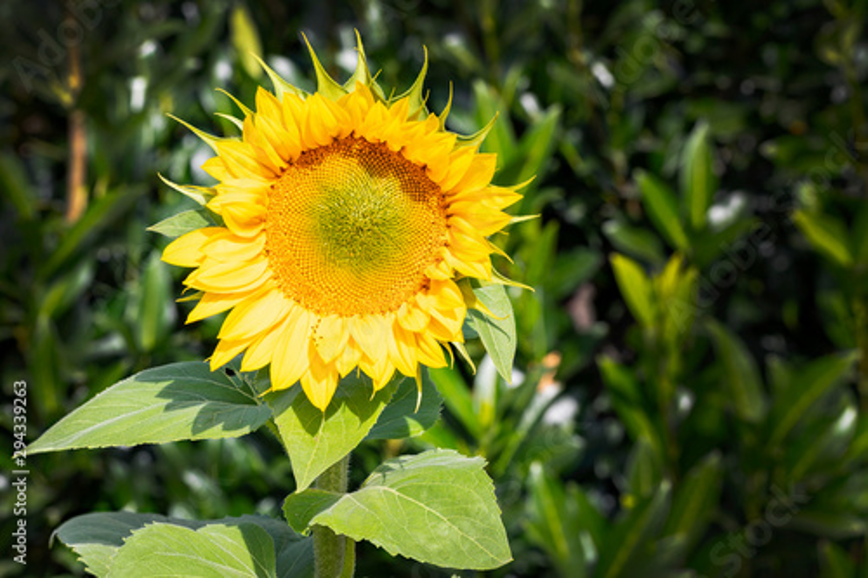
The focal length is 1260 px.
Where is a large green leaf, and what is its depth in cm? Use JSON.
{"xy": [160, 410], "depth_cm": 71.7}
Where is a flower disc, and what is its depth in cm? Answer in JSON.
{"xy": [353, 228], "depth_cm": 71.5}
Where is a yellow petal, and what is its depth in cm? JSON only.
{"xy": [292, 349], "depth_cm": 69.5}
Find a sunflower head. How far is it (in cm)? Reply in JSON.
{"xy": [341, 235], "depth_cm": 71.5}
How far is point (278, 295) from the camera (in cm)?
71.6
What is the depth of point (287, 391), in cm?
69.7
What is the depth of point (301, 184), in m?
0.709
